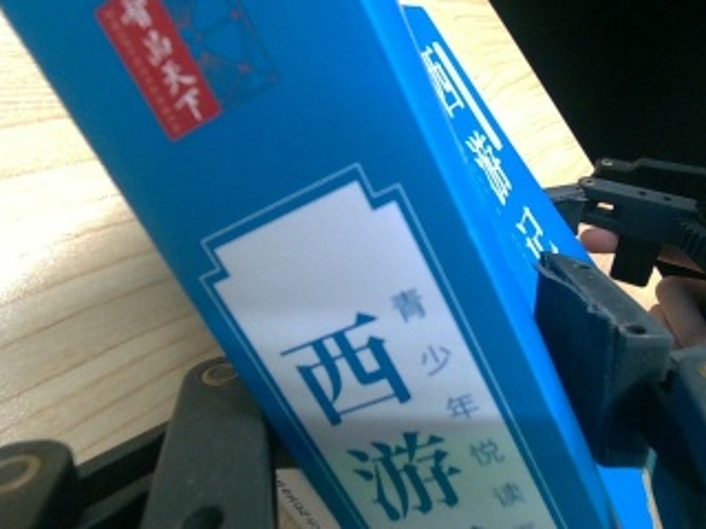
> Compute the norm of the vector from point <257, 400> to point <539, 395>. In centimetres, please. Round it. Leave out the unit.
4
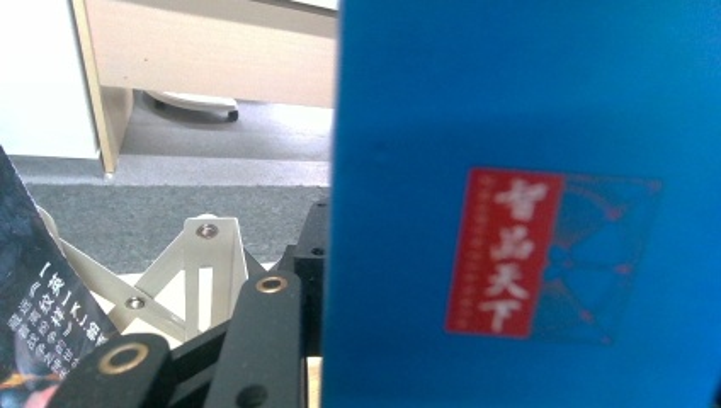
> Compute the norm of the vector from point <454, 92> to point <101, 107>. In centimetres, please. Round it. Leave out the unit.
144
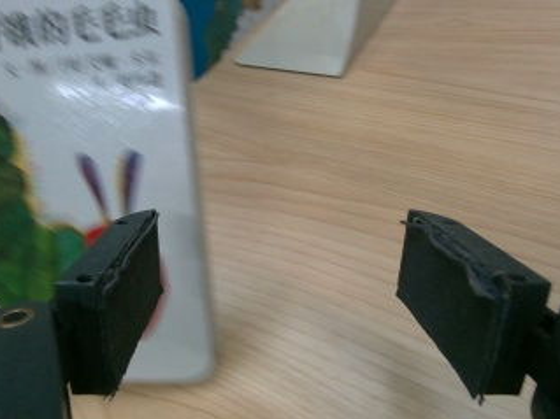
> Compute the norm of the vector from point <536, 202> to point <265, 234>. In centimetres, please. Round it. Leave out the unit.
11
